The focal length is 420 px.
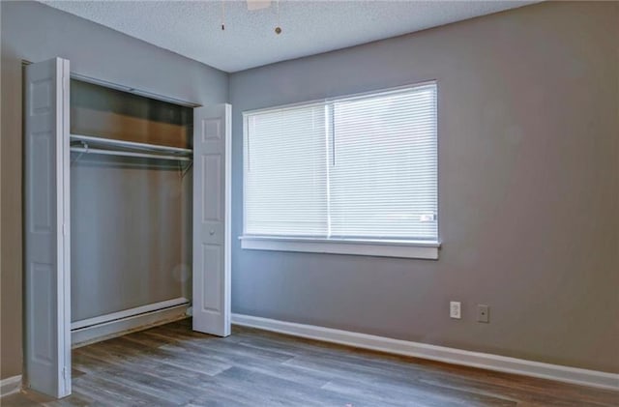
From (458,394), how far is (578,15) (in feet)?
8.39

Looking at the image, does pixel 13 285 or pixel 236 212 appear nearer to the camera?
pixel 13 285

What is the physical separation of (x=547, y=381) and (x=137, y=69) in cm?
382

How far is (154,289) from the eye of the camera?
4.26m

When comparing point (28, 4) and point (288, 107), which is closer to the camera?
point (28, 4)

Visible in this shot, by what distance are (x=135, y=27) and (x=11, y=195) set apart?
1.52 meters

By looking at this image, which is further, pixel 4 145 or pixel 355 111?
pixel 355 111

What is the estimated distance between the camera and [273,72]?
408cm

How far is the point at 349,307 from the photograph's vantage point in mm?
3615

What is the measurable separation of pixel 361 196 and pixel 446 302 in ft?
3.53

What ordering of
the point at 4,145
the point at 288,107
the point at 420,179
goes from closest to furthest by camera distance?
1. the point at 4,145
2. the point at 420,179
3. the point at 288,107

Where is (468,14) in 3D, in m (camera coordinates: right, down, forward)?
(1.15, -1.36, 3.05)

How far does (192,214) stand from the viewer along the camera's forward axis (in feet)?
14.2

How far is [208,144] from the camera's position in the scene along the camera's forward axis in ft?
12.9

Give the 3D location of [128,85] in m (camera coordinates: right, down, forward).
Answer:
(-1.47, -0.95, 3.41)

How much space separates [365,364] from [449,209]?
4.34ft

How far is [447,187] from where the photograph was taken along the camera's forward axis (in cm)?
320

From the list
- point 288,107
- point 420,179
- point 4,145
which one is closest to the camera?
point 4,145

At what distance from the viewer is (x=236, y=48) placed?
368 cm

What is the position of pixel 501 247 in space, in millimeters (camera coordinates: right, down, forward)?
(1365, 309, 3002)

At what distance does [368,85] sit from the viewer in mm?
3535

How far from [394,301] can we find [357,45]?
2155mm

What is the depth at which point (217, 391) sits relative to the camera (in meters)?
2.70
